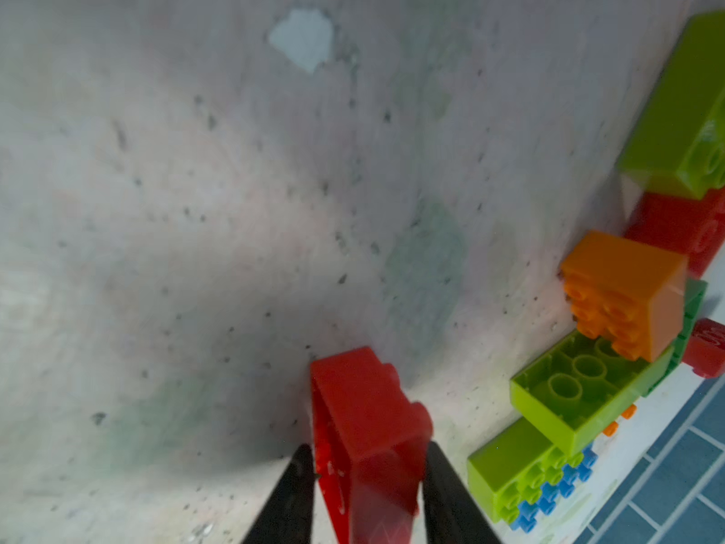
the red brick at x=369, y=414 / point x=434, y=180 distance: 60 mm
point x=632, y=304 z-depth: 112 mm
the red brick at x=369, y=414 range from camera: 74 mm
